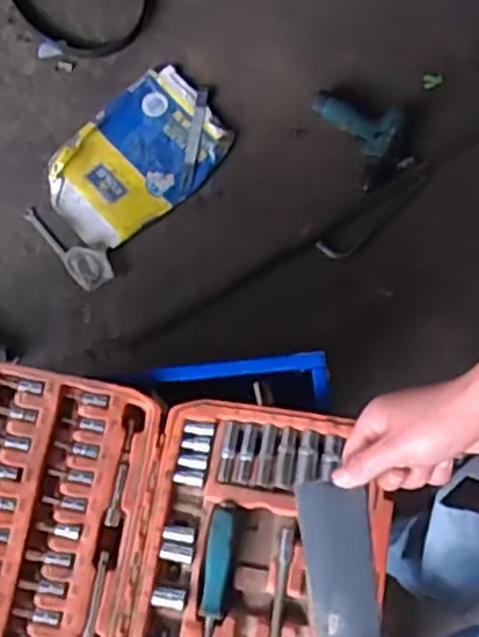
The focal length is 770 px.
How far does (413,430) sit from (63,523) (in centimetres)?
29.4

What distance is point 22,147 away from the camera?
1.381 metres

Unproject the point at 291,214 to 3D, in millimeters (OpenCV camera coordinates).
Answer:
(96, -194, 1440)

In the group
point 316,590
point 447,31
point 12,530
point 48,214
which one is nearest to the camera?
point 316,590

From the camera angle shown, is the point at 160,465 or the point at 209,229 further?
the point at 209,229

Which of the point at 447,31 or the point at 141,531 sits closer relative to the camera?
the point at 141,531

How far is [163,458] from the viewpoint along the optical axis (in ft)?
2.099

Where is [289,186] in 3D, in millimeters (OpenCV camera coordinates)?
(93, -247, 1441)

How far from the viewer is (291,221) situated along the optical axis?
1438 mm

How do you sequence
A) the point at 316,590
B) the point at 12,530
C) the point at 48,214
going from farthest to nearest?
the point at 48,214
the point at 12,530
the point at 316,590

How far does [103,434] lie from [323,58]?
1.078 meters

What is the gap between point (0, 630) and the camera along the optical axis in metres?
0.588

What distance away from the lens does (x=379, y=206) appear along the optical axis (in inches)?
57.51

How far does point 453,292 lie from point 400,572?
51.3cm

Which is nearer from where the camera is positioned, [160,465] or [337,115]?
[160,465]

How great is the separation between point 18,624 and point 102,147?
97.5 centimetres

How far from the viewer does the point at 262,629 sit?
59.5 centimetres

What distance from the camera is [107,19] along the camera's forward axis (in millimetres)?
1446

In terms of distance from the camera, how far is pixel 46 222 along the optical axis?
4.538 ft

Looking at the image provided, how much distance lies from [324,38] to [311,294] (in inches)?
20.32

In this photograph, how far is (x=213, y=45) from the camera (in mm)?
1455

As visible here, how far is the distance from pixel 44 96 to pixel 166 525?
1.035 meters

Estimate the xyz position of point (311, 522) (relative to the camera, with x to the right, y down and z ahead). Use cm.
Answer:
(5.1, 14.5, 55.4)
